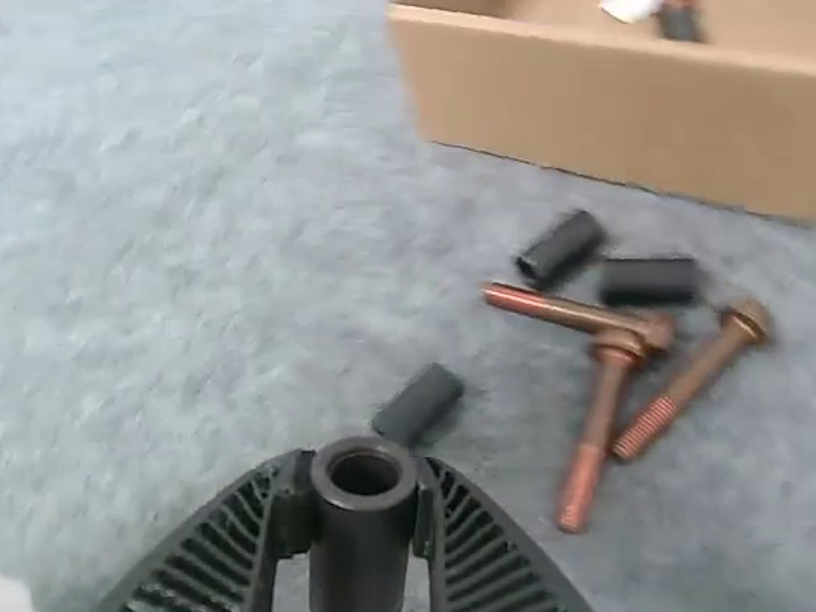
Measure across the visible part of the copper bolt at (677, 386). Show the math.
True span ≈ 7.0 cm
Edge pixels: (614, 442), (765, 308)
Span in the image = sqrt((765 - 614)^2 + (442 - 308)^2) = 202 px
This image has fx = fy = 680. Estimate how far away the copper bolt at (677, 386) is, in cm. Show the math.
Depth = focal length * true span / span in the image = 680 * 7.0 / 202 = 23.6 cm
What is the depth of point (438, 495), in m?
0.120
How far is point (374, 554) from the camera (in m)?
0.124
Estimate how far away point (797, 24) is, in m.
0.319
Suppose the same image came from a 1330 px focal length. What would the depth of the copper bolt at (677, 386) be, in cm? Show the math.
Depth = focal length * true span / span in the image = 1330 * 7.0 / 202 = 46.1 cm
